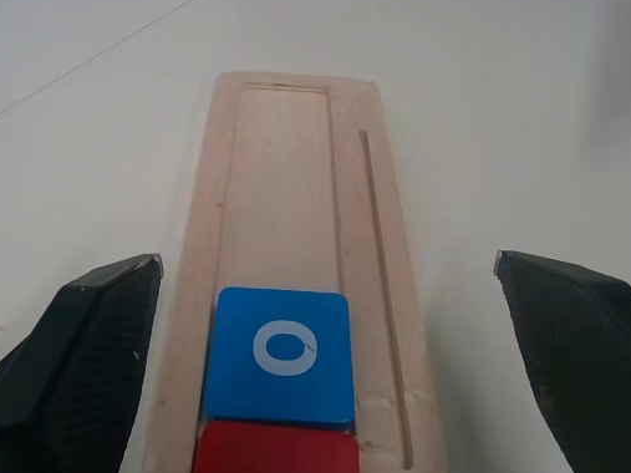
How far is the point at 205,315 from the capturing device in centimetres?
12.4

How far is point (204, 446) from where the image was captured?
0.096m

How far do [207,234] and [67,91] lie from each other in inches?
3.91

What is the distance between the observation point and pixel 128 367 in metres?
0.080

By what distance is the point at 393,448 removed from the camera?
0.345ft

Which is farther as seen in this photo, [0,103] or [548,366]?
[0,103]

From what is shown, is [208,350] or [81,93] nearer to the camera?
[208,350]

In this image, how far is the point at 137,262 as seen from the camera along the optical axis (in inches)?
3.60

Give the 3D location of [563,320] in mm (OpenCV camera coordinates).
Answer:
(40, 14, 82)

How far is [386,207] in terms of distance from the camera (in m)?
0.156

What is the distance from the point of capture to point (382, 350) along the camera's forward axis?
0.122 m

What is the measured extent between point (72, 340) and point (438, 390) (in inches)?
3.48

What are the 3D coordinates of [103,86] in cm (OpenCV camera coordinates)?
(-8.6, -6.1, 19.3)

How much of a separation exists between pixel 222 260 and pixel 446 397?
6.9 cm

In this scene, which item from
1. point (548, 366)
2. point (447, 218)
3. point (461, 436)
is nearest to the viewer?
point (548, 366)

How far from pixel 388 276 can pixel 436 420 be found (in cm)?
4.0

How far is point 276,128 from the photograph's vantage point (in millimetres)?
181

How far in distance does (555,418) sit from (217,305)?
0.074 meters

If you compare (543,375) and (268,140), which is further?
(268,140)

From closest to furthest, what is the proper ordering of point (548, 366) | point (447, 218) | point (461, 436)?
point (548, 366) → point (461, 436) → point (447, 218)

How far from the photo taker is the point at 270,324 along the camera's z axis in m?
0.116

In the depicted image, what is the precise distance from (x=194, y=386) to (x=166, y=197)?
7.0 cm

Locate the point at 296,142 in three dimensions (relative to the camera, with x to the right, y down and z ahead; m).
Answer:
(-0.007, -0.034, 0.177)
